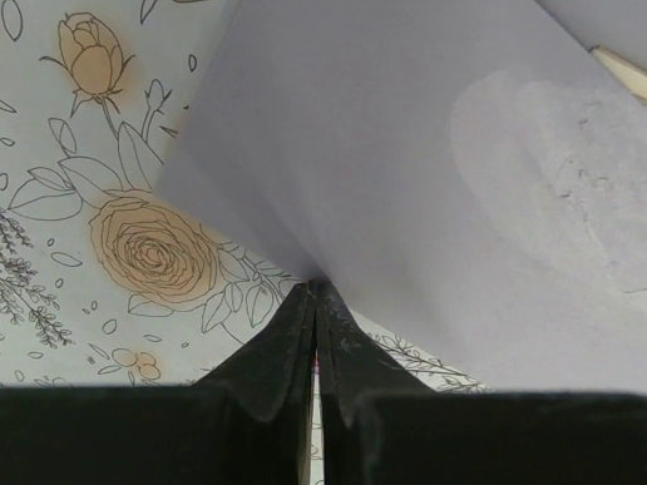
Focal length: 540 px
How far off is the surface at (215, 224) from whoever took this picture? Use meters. Relative to the camera, the surface at (215, 224) sits at a depth of 0.145 meters.
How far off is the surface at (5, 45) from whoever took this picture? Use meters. Relative to the camera, the surface at (5, 45) sits at a depth of 0.126 meters.
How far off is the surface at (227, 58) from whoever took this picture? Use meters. Relative to the camera, the surface at (227, 58) sits at a depth of 0.118 meters.
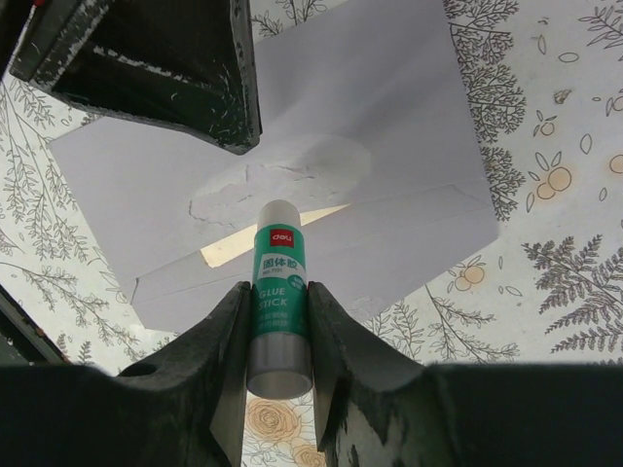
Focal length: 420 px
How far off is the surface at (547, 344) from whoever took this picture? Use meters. Relative to the camera, the surface at (547, 344) sits at a depth of 0.233 meters.
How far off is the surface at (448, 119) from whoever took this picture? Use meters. Relative to the camera, the surface at (448, 119) sits at a depth of 0.200 meters.
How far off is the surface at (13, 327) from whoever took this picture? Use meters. Relative to the camera, the surface at (13, 327) sits at a depth of 0.293 meters.
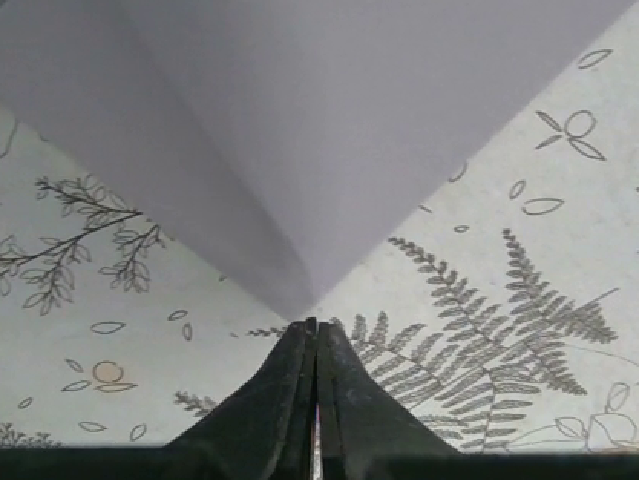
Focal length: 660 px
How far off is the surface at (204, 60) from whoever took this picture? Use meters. Relative to the camera, the surface at (204, 60) sits at a depth of 0.138 meters.
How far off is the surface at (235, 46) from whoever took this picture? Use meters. Relative to the camera, the surface at (235, 46) sits at a depth of 0.138 meters.
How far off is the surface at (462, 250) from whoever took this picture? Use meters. Relative to the camera, the surface at (462, 250) sits at a depth of 0.163 meters.
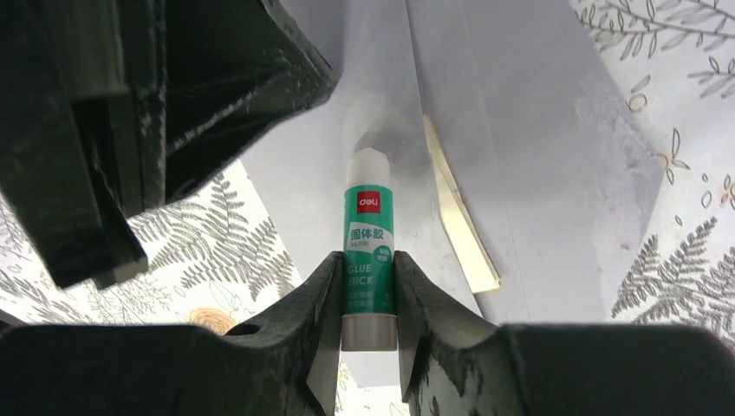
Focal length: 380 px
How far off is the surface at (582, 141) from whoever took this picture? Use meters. Relative to the camera, the surface at (582, 141) sits at a depth of 0.145 meters.
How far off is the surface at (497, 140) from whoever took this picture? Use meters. Relative to the camera, the surface at (497, 140) sits at a depth of 0.150 meters.
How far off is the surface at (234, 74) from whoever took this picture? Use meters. Relative to the camera, the surface at (234, 74) sits at a depth of 0.099 meters.
